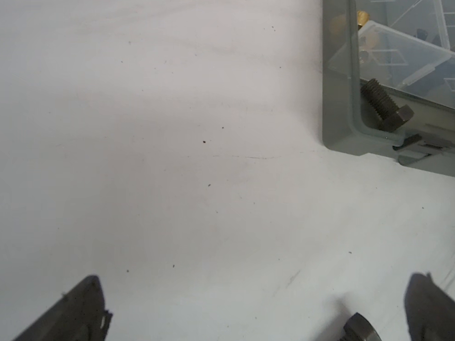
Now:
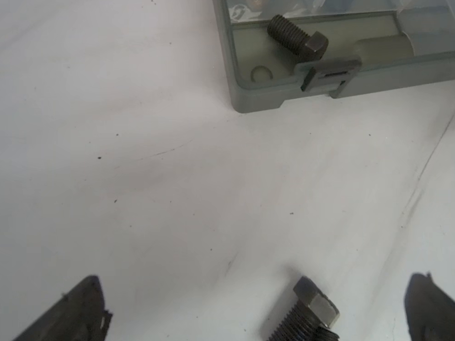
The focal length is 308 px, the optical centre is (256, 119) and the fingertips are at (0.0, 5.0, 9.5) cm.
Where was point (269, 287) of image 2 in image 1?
[320, 313]
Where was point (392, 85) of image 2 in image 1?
[451, 172]
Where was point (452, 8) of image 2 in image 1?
out of view
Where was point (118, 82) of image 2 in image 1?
[232, 83]
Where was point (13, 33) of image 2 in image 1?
[156, 8]
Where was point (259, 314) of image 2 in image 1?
[308, 336]
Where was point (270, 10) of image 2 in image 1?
[369, 72]
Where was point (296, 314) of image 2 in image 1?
out of view
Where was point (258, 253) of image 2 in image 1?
[317, 278]
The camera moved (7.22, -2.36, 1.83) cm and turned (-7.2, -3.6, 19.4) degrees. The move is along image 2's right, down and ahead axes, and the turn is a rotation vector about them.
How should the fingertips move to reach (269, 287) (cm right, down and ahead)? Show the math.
Match in image 1: (320, 313)
Lens distortion: small
Corrected for the turn = (320, 313) rotated by (7.2, 3.6, -19.4) degrees = (388, 233)
Shift in x = 388 - 269 = 119 px
Pixels from centre = 388 - 256 = 132 px
Depth = (focal length · move right - pixels from centre · move ahead) / shift = (308 · 7.22 - 132 · 1.83) / 119 = (2223.76 - 241.56) / 119 = 1982.2 / 119 = 16.7 cm
Right of the camera ≈ 0.7 cm
Down from the camera ≈ 8.6 cm
Offset = (right, down, depth) - fingertips = (0.7, 8.6, 16.7) - (0.0, 5.0, 9.5) = (0.7, 3.6, 7.2) cm
If I closed now, would that point be between the fingertips? no
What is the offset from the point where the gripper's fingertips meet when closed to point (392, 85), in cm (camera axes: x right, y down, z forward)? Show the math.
Match in image 1: (451, 172)
Lens distortion: small
Corrected for the turn = (451, 172) rotated by (7.2, 3.6, -19.4) degrees = (479, 61)
Shift in x = 479 - 392 = 87 px
Pixels from centre = 479 - 256 = 223 px
Depth = (focal length · move right - pixels from centre · move ahead) / shift = (308 · 7.22 - 223 · 1.83) / 87 = (2223.76 - 408.09) / 87 = 1815.67 / 87 = 20.9 cm
Right of the camera = (x - centre x) · depth / focal length = (392 - 256) · 20.9 / 308 = 9.2 cm
Down from the camera = (y - centre y) · depth / focal length = (85 - 119) · 20.9 / 308 = -2.3 cm
Offset = (right, down, depth) - fingertips = (9.2, -2.3, 20.9) - (0.0, 5.0, 9.5) = (9.2, -7.3, 11.4) cm
If I closed now, would that point be between the fingertips? no
